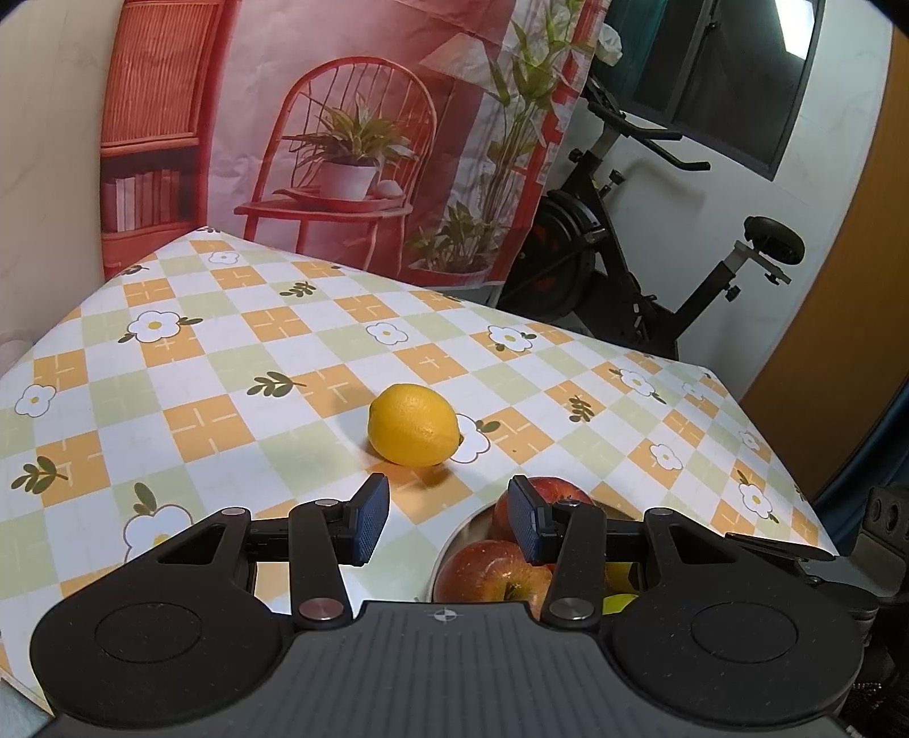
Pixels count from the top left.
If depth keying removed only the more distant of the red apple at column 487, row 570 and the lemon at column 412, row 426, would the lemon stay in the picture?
No.
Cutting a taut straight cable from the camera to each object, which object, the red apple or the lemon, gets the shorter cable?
The red apple.
